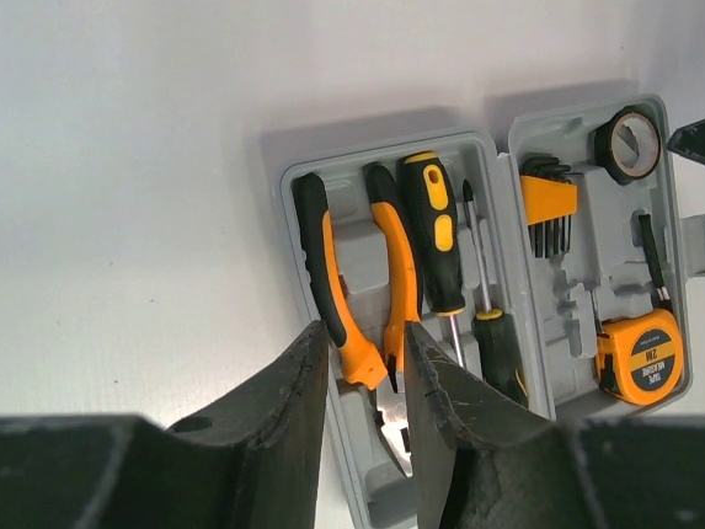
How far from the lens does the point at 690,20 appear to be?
0.321m

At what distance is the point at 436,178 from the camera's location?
0.238 meters

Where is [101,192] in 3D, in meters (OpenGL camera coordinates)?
(-0.110, 0.032, -0.214)

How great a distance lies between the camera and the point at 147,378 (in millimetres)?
225

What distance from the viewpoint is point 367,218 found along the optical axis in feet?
0.818

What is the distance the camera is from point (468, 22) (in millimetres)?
267

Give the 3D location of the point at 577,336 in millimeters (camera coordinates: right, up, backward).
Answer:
(139, -44, -287)

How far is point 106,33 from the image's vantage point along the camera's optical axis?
0.211 metres

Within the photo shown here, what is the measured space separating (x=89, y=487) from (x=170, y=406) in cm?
21.6

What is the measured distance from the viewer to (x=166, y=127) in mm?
221

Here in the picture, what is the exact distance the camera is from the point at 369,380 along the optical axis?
23.5 cm

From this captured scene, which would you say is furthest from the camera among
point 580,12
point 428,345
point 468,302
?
point 580,12

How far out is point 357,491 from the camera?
0.246 m

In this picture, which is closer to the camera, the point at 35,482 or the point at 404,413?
the point at 35,482

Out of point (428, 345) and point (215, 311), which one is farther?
point (215, 311)

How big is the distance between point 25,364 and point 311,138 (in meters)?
0.164

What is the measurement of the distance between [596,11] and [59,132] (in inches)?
12.13

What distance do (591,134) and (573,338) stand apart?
0.415 ft

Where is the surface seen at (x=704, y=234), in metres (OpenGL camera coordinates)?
(0.225, 0.019, -0.294)

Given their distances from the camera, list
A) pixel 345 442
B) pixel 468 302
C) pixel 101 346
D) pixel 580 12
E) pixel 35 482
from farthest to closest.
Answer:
pixel 580 12 > pixel 468 302 > pixel 345 442 > pixel 101 346 > pixel 35 482

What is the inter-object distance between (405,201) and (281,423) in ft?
0.590

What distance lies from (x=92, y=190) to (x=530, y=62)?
24.6 centimetres

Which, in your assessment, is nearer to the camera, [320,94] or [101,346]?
[101,346]
